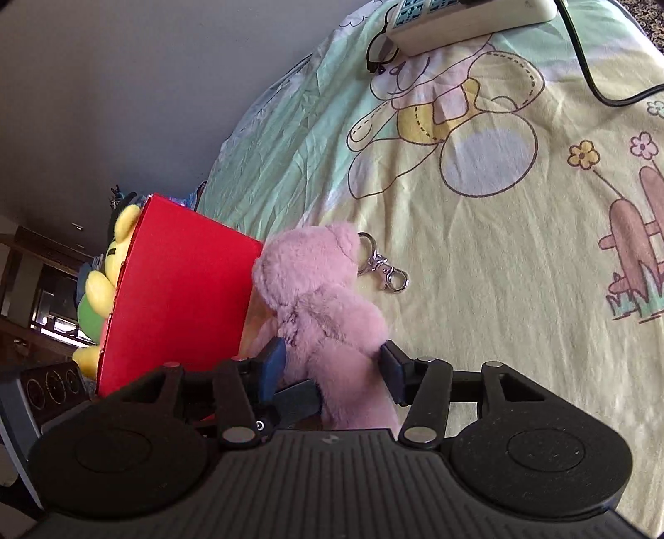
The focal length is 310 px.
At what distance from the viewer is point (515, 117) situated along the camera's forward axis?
0.466 ft

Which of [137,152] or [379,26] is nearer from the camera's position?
[379,26]

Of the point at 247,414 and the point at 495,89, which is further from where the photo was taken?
the point at 495,89

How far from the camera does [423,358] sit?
0.348ft

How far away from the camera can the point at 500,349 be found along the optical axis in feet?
0.383

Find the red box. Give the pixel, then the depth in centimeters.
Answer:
[179,298], 25.0 centimeters

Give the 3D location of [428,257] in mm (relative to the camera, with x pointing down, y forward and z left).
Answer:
(-7, 163, -52)

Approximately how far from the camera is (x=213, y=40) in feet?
1.410

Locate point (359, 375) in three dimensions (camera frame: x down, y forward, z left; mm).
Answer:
(43, 120, -11)

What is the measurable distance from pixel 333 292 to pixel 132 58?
704 millimetres

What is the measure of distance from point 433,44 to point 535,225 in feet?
0.654

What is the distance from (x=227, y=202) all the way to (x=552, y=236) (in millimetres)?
453

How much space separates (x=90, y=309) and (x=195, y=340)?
0.605ft

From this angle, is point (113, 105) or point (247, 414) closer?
point (247, 414)

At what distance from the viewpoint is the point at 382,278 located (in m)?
0.183

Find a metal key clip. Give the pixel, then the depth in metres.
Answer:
(385,273), 0.183 metres

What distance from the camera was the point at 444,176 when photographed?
0.562ft

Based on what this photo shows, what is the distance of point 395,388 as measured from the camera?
0.336ft

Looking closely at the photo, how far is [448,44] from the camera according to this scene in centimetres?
20.0
